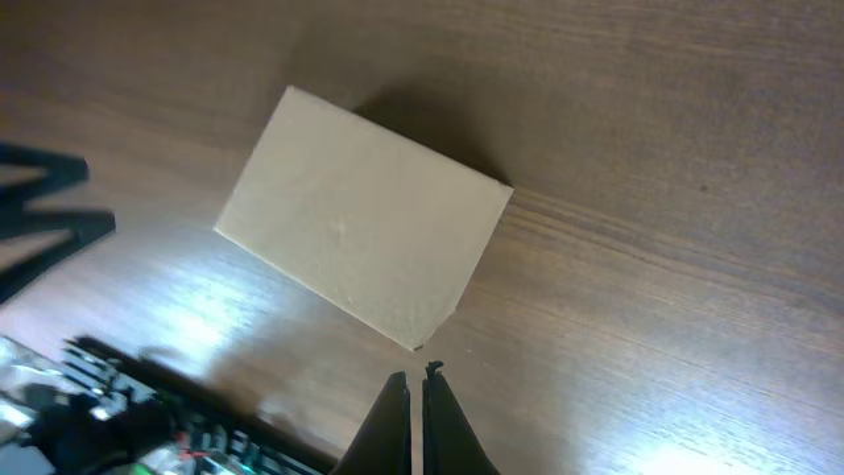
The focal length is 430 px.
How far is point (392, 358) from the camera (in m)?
0.45
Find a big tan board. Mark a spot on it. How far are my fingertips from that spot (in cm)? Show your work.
Where the fingertips would meet: at (417, 393), depth: about 9.5 cm
Big tan board: at (359, 210), depth: about 32.6 cm
Forward = object depth - fingertip depth = 32.6 - 9.5 = 23.1 cm
Right of the fingertips: about -4.4 cm
Down from the fingertips: about -5.5 cm
Total distance = sqrt(forward^2 + right^2 + down^2) = sqrt(23.1^2 + (-4.4)^2 + (-5.5)^2) = 24.1 cm
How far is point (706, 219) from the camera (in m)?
0.35
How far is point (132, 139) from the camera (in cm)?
55.1
